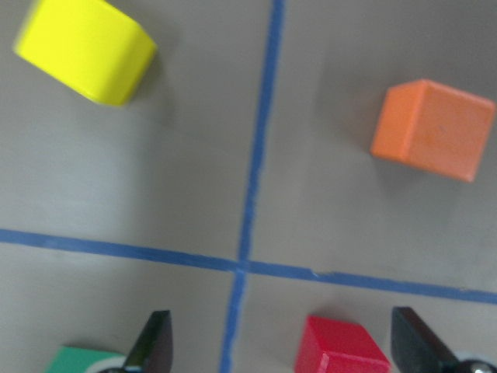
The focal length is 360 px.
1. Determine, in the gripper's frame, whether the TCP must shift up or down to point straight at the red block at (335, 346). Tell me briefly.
It's down in the gripper's frame.
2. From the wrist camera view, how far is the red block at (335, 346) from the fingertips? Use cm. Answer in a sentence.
Distance from the claw tips to the red block at (335, 346) is estimated at 11.4cm.
